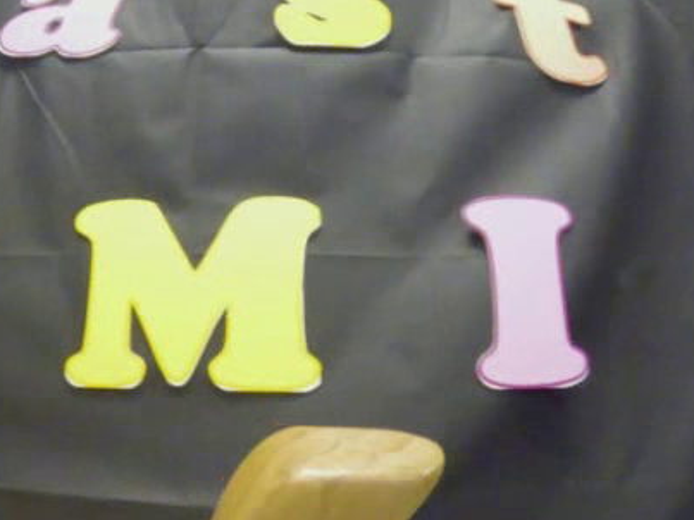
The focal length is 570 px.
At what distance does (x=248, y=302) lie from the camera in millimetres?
753

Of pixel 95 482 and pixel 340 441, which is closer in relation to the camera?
pixel 340 441

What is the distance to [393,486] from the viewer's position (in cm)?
8.1

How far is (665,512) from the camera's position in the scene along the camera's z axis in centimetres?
69.7

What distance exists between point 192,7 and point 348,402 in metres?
0.80

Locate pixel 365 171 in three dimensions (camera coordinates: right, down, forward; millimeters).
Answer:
(32, -152, 828)

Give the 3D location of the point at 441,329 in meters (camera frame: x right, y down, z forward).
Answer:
(0.132, 0.104, 0.751)

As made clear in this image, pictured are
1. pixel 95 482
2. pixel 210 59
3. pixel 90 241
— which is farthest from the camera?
pixel 210 59

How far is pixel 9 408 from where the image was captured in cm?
65.3

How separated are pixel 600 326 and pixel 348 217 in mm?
414

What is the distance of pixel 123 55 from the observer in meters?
0.84

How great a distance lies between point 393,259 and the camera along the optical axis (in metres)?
0.78

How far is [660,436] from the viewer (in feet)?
2.39

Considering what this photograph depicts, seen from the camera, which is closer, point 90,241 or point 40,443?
point 40,443

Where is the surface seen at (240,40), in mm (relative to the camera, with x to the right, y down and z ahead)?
(-158, -436, 877)

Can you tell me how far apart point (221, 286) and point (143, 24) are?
566 millimetres

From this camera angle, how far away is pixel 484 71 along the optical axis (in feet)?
2.94

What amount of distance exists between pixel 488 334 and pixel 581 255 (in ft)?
0.69

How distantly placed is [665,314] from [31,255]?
98.1cm

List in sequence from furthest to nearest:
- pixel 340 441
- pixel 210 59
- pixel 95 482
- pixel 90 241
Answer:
pixel 210 59 → pixel 90 241 → pixel 95 482 → pixel 340 441

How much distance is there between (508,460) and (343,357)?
11.26 inches

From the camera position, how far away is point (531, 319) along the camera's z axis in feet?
2.48
